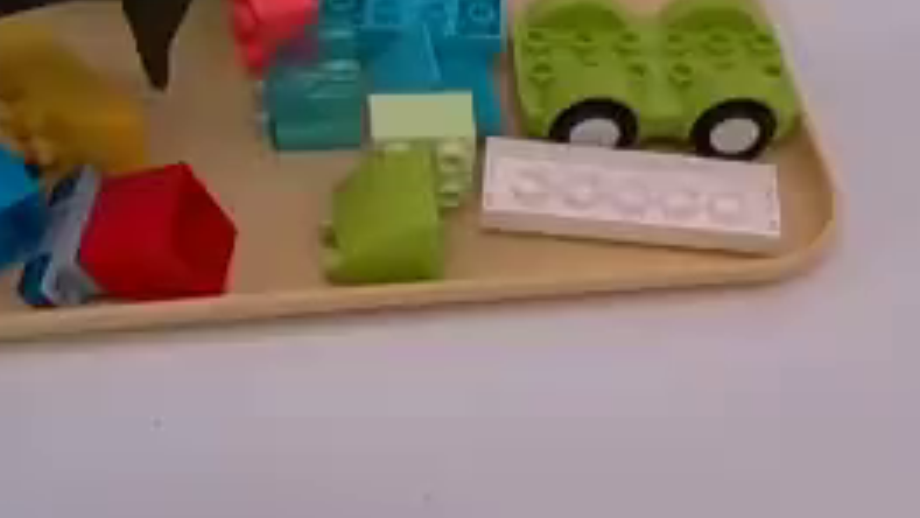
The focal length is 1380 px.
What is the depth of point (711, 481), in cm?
39.5
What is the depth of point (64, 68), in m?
0.430
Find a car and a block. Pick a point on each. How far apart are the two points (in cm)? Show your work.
Car: at (694, 78), depth ≈ 46.3 cm
Block: at (631, 197), depth ≈ 44.1 cm
Offset across the image ≈ 4.7 cm
Depth offset = 46.3 - 44.1 = 2.2 cm
Straight-line distance = √(offset across the image² + depth offset²) = √(4.7² + 2.2²) = 5.2 cm
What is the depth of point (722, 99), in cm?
45.3
